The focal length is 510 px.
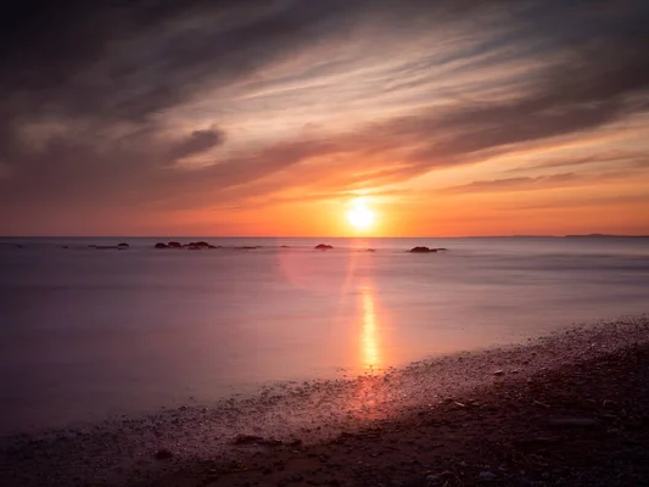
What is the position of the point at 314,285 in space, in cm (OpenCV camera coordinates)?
(-82, 358, 4301)

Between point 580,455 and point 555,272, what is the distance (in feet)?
184

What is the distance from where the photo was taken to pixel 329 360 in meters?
15.4

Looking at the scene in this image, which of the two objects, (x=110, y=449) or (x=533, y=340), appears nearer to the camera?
(x=110, y=449)

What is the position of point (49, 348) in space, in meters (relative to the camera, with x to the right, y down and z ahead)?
(-9.88, 3.79, 18.30)

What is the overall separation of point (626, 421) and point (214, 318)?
2004 cm

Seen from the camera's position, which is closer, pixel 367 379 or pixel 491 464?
pixel 491 464

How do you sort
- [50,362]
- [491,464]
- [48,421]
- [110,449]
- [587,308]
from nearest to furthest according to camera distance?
[491,464] < [110,449] < [48,421] < [50,362] < [587,308]

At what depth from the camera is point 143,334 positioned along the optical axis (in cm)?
2100

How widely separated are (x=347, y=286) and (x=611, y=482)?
1416 inches

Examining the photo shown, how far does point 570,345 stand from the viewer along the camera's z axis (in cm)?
1628

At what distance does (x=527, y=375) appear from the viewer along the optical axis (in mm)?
12036

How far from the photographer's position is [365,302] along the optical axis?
31.3 meters

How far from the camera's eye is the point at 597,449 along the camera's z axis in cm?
710

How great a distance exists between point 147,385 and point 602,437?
404 inches

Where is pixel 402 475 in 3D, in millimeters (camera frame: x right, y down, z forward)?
(1049, 3123, 6814)

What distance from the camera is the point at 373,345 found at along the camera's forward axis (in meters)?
17.8

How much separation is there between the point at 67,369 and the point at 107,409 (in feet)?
15.9

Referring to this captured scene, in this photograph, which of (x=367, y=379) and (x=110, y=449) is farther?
(x=367, y=379)

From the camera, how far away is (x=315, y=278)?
168 ft

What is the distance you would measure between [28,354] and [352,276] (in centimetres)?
3783

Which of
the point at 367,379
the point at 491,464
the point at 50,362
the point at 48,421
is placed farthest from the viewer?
the point at 50,362

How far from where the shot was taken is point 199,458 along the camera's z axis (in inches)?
320
